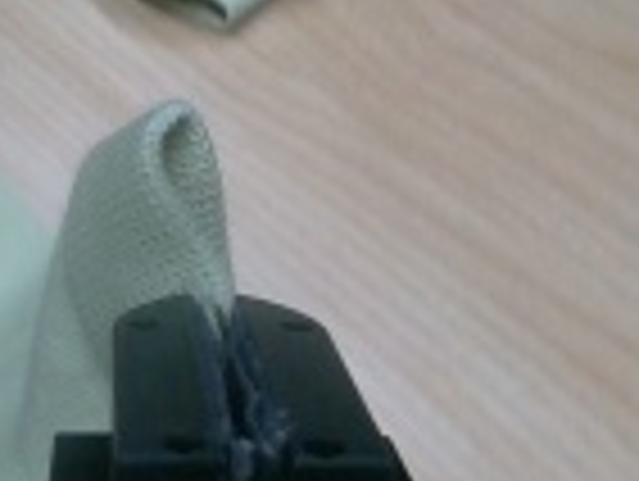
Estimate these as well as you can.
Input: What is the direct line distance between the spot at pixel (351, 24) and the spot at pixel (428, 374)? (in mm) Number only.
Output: 127
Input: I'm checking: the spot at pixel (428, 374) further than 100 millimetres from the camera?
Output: yes
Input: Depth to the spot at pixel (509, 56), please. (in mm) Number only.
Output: 330
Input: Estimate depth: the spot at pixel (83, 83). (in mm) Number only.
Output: 286
